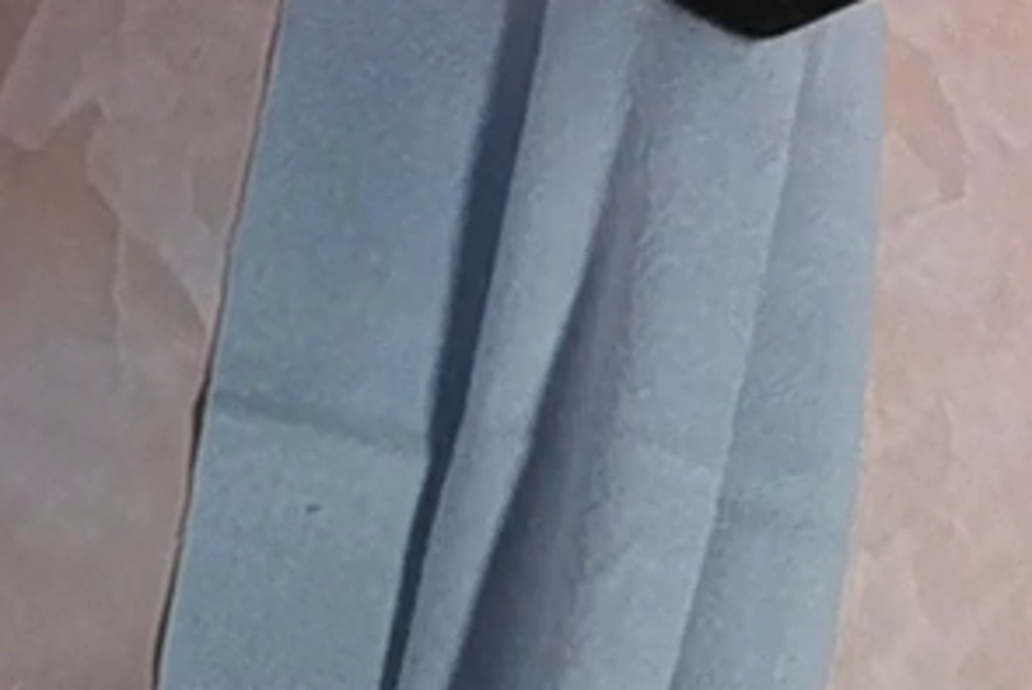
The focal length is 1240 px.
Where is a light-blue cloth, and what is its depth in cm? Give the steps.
Pixel: (522, 537)
Edges: (192, 506), (833, 618)
Span in the image = sqrt((833 - 192)**2 + (618 - 506)**2) = 651 px
Actual span ~ 6.4 cm
Depth = focal length * actual span / span in the image = 1240 * 6.4 / 651 = 12.2 cm
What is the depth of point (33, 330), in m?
0.110
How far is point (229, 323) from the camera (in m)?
0.113
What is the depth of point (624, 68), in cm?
12.3
